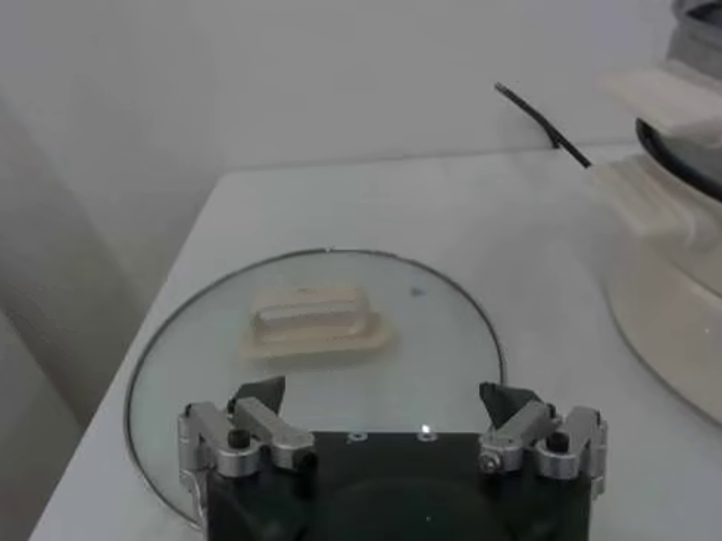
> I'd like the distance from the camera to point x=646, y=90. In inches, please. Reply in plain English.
The depth of point x=646, y=90 is 10.6 in.
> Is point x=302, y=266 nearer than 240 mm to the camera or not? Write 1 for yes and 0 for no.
0
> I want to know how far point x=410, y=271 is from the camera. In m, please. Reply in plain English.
The distance between the lens and point x=410, y=271 is 0.450 m.
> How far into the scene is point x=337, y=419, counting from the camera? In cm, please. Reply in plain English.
Measured from the camera, point x=337, y=419 is 33.3 cm away.
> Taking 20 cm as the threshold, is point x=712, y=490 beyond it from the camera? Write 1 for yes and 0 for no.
1
